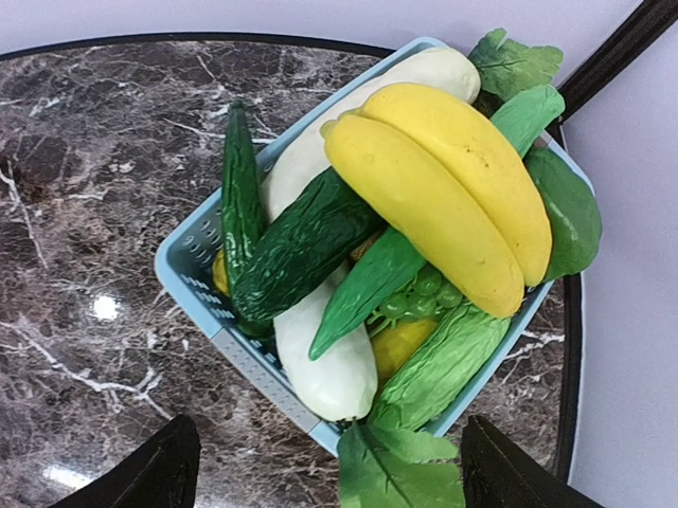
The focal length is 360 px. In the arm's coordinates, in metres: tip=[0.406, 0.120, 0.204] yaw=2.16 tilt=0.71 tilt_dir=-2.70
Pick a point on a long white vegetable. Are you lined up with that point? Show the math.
Long white vegetable: pixel (335, 385)
Going straight down, the gripper lands at: (308, 394)
Offset right in the image: about 0.014 m
Offset up in the image: about 0.005 m
Image right, in the arm's axes = (cos(yaw), sin(yaw)) = (cos(2.16), sin(2.16)) = (-0.556, 0.831)
Image up, in the arm's axes = (-sin(yaw), cos(yaw)) = (-0.831, -0.556)
Move = offset right * image right + offset up * image up = 0.014 * (-0.556, 0.831) + 0.005 * (-0.831, -0.556) = (-0.012, 0.009) m
Target = tip + move = (0.406, 0.120) + (-0.012, 0.009) = (0.394, 0.129) m
Length of the move = sqrt((-0.012)^2 + 0.009^2) = 0.015 m
Lined up (within 0.02 m)? 0.015 < 0.02, so yes
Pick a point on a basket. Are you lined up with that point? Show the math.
Basket: pixel (184, 254)
Going straight down, the gripper lands at: (308, 394)
Offset right in the image: about -0.082 m
Offset up in the image: about 0.084 m
Image right, in the arm's axes = (cos(yaw), sin(yaw)) = (cos(2.16), sin(2.16)) = (-0.556, 0.831)
Image up, in the arm's axes = (-sin(yaw), cos(yaw)) = (-0.831, -0.556)
Move = offset right * image right + offset up * image up = -0.082 * (-0.556, 0.831) + 0.084 * (-0.831, -0.556) = (-0.024, -0.115) m
Target = tip + move = (0.406, 0.120) + (-0.024, -0.115) = (0.382, 0.005) m
Length of the move = sqrt((-0.024)^2 + (-0.115)^2) = 0.117 m
Lined up (within 0.02 m)? 0.117 >= 0.02, so no
